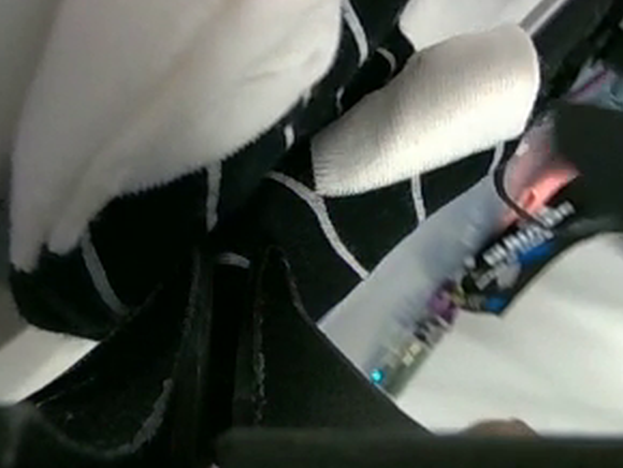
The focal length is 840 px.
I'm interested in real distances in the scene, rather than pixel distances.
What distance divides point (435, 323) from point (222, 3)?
2.469 feet

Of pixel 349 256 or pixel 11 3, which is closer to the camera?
pixel 11 3

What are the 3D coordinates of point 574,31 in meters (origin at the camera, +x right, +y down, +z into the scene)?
(0.108, -0.083, 0.343)

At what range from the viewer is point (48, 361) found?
0.15m

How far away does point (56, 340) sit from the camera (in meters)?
0.15

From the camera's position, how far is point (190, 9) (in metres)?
0.08

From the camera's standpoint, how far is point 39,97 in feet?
0.29

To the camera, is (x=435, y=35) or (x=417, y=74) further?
(x=435, y=35)

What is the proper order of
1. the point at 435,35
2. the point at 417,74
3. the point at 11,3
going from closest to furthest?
the point at 11,3
the point at 417,74
the point at 435,35

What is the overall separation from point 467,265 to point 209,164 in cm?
75.8

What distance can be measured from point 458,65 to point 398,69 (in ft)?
0.04

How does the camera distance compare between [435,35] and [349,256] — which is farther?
[435,35]

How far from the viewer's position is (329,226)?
0.15 meters

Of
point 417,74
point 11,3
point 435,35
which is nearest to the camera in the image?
point 11,3

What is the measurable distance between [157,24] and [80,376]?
0.04 meters

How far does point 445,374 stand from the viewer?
3.505 feet

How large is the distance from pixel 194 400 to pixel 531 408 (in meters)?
1.06

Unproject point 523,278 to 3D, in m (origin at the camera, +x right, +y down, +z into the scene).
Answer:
(0.213, 0.043, 0.865)

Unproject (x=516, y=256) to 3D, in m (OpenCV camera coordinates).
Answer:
(0.200, 0.021, 0.839)

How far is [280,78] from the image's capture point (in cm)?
9.7

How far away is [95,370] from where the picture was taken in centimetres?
8.9

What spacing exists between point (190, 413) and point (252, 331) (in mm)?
23

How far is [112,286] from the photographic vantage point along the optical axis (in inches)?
4.47
